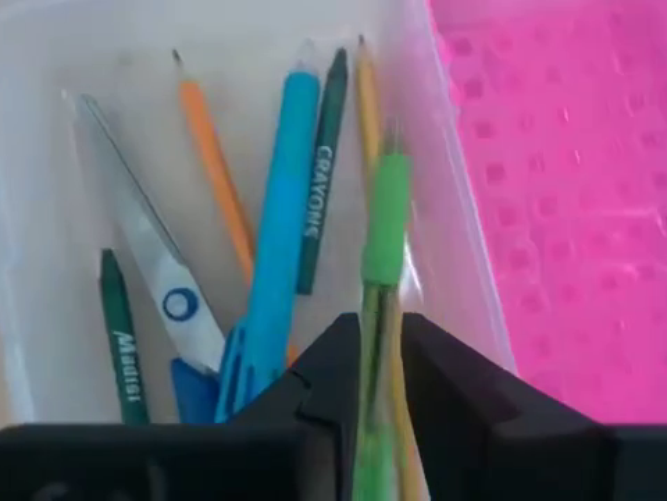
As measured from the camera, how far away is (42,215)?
0.155 metres

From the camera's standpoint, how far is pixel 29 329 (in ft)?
0.496

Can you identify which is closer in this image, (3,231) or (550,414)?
(550,414)

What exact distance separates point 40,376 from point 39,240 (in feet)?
0.150

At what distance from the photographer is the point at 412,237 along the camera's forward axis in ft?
0.518

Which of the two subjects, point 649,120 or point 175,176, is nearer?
point 175,176

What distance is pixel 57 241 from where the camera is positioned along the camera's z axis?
155 mm

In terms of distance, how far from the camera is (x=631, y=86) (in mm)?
180

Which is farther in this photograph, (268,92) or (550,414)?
(268,92)

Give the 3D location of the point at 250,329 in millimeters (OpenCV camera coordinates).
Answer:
(-24, 23, 134)

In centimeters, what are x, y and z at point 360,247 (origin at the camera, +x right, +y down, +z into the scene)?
(1.0, -0.1, 16.1)

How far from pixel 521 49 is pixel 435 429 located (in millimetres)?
158

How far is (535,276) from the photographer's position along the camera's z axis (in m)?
0.169

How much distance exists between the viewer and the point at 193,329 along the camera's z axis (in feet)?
0.480

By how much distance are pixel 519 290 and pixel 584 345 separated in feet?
0.109

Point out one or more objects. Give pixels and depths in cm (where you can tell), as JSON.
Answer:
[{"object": "green pencil", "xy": [385, 221]}, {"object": "blue crayon", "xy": [288, 209], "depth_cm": 14.4}, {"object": "orange pencil", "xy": [214, 153], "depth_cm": 15.4}]

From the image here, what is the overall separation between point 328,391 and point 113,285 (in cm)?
10.9

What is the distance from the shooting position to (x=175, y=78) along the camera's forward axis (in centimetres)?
16.2
